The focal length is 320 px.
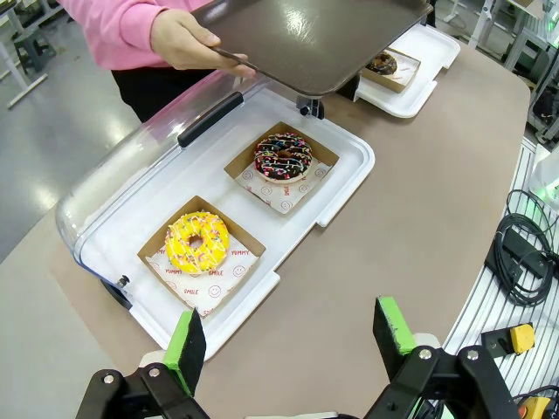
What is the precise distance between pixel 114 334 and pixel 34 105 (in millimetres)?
2696

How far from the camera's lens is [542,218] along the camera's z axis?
2.132 feet

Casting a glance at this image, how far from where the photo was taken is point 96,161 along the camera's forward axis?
168.8cm

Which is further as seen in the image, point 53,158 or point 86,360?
point 53,158

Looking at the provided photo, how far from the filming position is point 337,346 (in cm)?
40.0

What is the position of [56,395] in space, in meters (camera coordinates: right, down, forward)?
(-1.019, 0.833, 1.008)

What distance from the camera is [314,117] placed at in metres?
0.559

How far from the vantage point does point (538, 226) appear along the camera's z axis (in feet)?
2.068

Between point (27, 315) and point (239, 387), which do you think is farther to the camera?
point (27, 315)

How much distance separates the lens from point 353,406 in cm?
36.1

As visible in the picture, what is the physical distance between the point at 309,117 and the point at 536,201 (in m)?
0.684

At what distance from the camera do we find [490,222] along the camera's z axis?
0.487 metres

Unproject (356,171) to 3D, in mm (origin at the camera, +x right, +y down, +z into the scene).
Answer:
(127, -69, 504)

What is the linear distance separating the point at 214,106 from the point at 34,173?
2.050 metres

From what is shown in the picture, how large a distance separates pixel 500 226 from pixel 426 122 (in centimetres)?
31.9

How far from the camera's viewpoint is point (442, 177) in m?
0.530

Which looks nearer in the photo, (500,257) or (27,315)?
(500,257)

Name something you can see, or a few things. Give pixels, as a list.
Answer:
- dark flat tray (323, 36)
